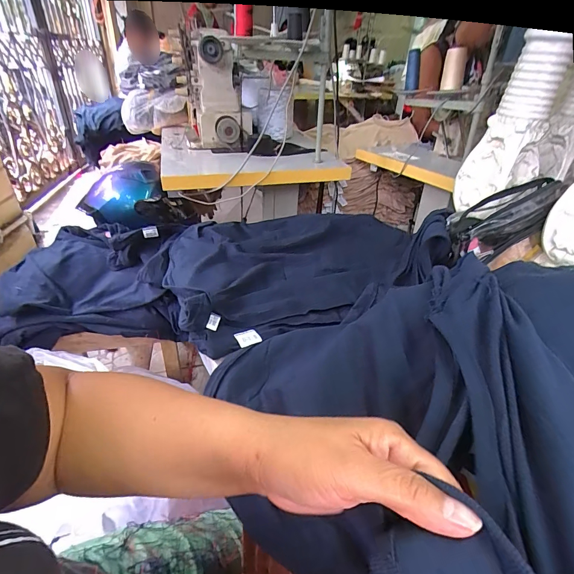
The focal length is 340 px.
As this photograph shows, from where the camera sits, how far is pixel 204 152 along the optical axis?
1.091 metres

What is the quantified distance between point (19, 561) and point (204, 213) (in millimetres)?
1258

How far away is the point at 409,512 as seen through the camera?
0.487 ft

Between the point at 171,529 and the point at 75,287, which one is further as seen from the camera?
the point at 75,287

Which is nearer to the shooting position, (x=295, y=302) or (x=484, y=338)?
(x=484, y=338)

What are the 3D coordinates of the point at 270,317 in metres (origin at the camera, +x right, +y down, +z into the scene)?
(-0.027, 0.049, 0.550)

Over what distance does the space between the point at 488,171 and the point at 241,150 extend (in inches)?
27.58

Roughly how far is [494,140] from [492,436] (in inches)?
24.16

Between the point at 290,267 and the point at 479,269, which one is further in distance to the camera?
the point at 290,267

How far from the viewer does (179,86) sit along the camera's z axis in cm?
104.5

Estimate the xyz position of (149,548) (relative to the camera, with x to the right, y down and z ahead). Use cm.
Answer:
(-15.6, 29.7, 38.7)

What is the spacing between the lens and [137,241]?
836mm

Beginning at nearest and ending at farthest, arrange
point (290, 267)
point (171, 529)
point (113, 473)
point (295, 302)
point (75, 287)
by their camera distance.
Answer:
point (113, 473), point (171, 529), point (295, 302), point (290, 267), point (75, 287)

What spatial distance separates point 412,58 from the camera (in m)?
0.931

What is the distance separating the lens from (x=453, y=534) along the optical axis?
0.467 ft

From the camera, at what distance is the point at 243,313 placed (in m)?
0.553

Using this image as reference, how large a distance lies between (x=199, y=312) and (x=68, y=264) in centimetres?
49.6

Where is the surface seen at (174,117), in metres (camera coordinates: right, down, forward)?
(-0.413, -0.622, 1.255)

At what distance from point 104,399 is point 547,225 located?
0.688 metres

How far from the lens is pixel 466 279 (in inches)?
13.87

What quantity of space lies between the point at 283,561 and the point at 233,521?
20.8cm

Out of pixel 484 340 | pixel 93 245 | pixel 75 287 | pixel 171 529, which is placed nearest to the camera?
pixel 484 340

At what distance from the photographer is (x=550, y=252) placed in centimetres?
57.7
